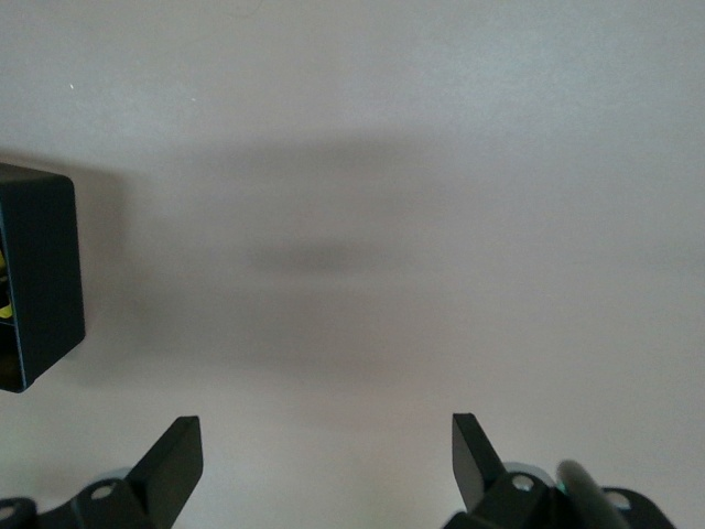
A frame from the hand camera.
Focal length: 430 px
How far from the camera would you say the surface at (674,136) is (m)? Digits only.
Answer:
0.388
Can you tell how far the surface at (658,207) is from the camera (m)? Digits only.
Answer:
0.409
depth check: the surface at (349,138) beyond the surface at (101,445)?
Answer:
No
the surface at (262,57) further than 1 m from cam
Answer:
No
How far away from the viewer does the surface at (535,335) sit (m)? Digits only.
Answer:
0.471
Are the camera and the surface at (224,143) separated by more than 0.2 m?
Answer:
Yes
